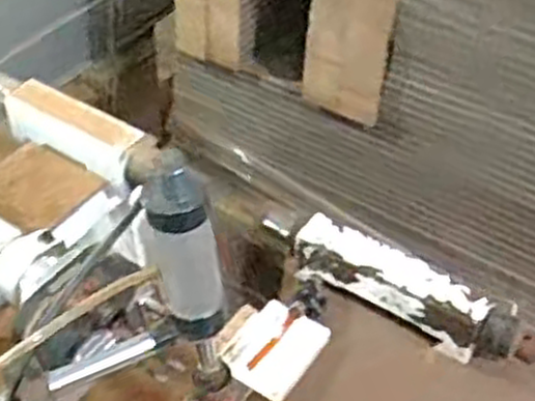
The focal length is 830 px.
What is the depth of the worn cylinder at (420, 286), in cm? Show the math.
Opposite edges: (293, 239), (516, 344)
Real size ≈ 24.7 cm
Apparent size = √((516 − 293)² + (344 − 239)²) = 246 px
Distance from the camera = focal length × real size ÷ apparent size = 830 × 24.7 ÷ 246 = 83.3 cm
